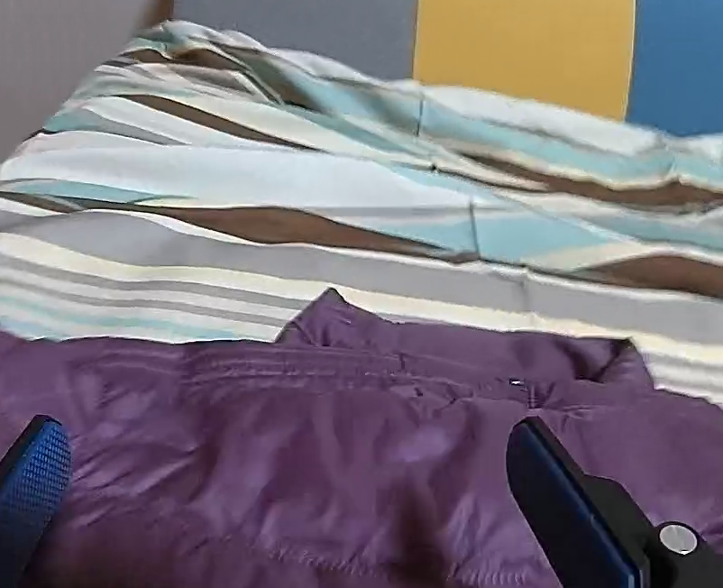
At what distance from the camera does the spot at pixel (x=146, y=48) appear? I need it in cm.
about 73 cm
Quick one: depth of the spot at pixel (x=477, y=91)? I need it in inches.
about 31 in
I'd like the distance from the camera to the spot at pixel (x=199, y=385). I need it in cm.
about 22 cm
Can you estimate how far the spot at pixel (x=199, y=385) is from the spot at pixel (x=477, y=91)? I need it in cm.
about 72 cm
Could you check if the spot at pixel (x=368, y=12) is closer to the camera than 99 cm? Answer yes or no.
yes
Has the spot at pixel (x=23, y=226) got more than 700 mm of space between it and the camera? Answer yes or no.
no
